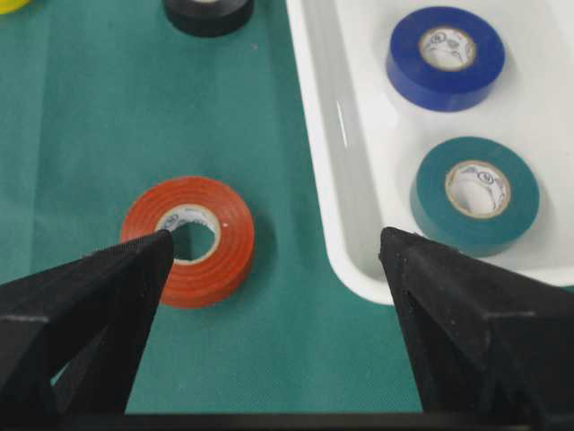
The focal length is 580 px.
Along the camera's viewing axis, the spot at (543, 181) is 35.5 cm out.
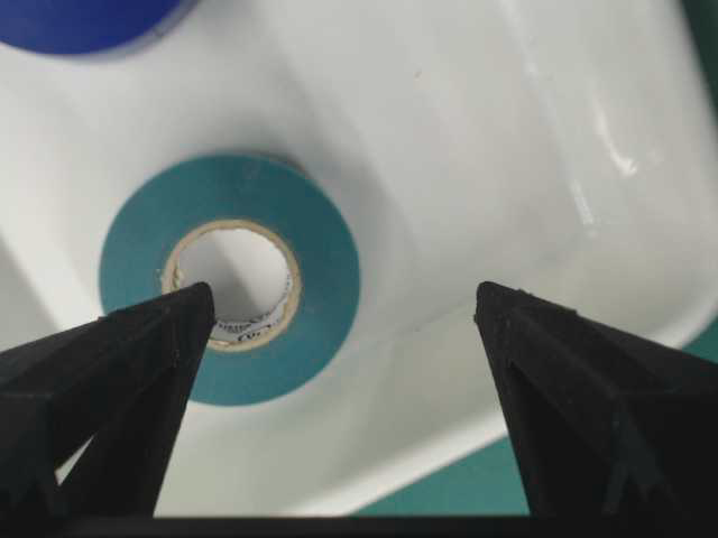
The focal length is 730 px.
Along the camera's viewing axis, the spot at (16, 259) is 21.0 cm out.
